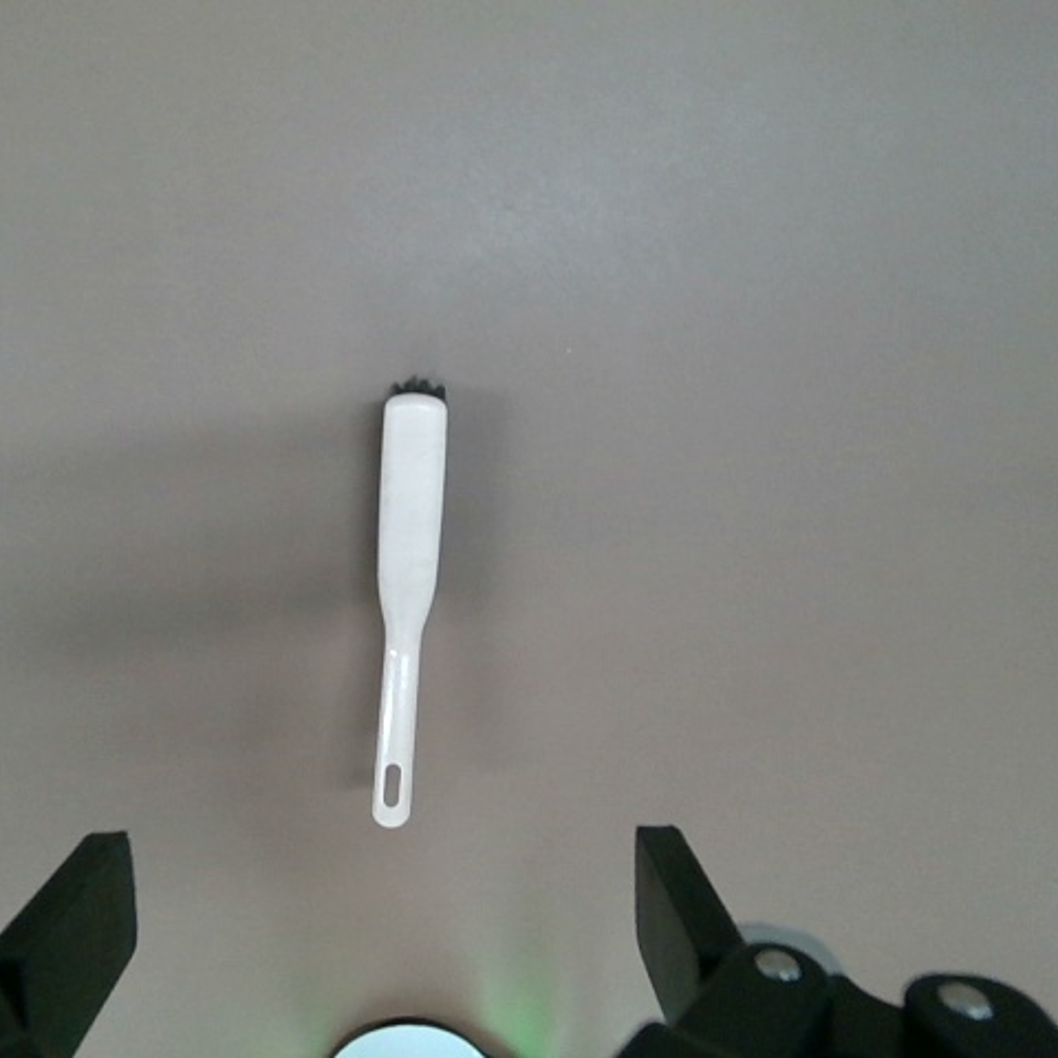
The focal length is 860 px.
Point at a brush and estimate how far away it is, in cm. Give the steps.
Position in the image: (411, 508)
Edge pixels: (395, 828), (416, 394)
Span in the image = sqrt((416 - 395)**2 + (828 - 394)**2) = 435 px
Physical span ~ 27.9 cm
Distance from the camera = focal length * physical span / span in the image = 860 * 27.9 / 435 = 55.2 cm
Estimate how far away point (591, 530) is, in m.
0.59
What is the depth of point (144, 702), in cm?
61.5
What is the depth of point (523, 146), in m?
0.52
